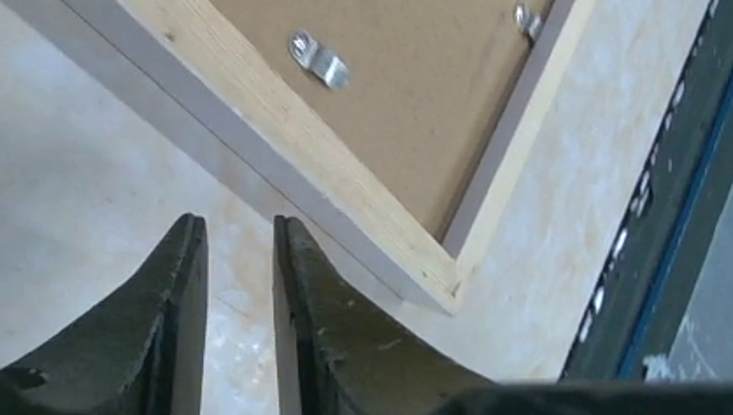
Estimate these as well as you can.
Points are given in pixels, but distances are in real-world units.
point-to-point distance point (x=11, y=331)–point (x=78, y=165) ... 4.0 centimeters
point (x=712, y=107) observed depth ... 48.9 centimeters
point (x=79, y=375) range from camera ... 7.3 centimeters
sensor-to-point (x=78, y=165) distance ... 16.4 centimeters
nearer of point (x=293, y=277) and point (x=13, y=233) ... Point (x=293, y=277)
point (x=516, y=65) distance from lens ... 28.5 centimeters
